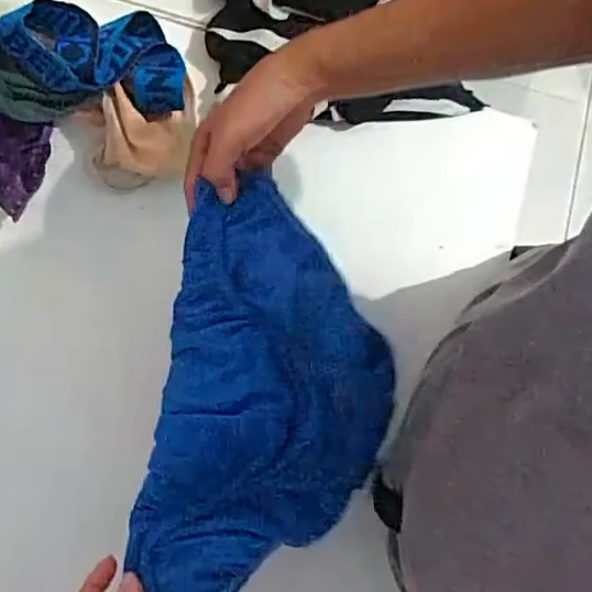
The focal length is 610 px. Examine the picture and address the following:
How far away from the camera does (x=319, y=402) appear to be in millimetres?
424

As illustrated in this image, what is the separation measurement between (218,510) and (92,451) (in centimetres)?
16.5

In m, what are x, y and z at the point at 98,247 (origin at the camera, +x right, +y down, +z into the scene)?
(-0.180, -0.045, 0.526)

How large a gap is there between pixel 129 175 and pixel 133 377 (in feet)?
0.595

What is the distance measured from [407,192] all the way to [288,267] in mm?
272

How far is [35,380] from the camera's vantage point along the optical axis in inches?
20.34

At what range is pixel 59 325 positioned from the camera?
0.522 m

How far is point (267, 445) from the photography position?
41.7 centimetres

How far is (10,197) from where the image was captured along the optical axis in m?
0.493

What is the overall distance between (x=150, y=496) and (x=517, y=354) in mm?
244

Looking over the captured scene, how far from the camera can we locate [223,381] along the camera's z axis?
0.412 meters

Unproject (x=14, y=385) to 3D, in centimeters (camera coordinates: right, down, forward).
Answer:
(-24.9, 7.8, 51.1)

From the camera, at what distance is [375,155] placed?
0.634m

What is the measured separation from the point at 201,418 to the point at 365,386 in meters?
0.113

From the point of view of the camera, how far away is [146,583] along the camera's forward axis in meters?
0.397

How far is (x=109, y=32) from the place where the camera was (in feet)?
1.640

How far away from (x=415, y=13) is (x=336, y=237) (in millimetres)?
309

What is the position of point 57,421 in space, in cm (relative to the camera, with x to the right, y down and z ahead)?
(-21.2, 10.9, 52.0)
